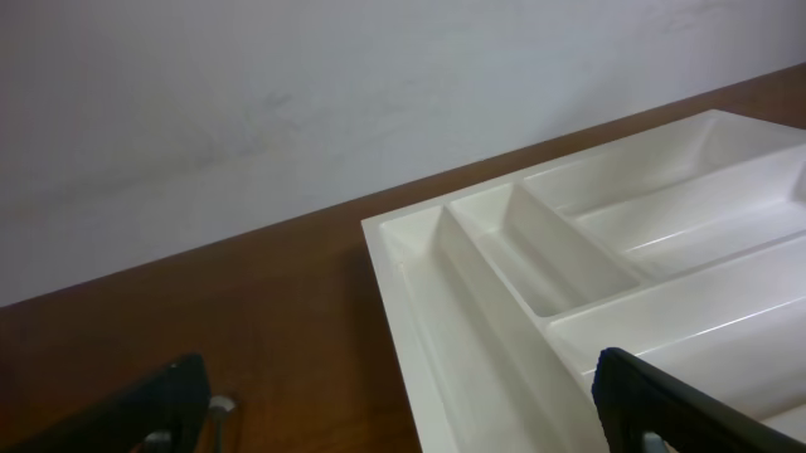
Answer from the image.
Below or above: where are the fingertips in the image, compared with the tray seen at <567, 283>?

below

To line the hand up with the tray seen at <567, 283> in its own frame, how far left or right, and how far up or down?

14.2 centimetres to the right; 12.9 centimetres down

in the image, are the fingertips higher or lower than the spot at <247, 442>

higher

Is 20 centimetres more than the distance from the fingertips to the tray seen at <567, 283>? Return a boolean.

false

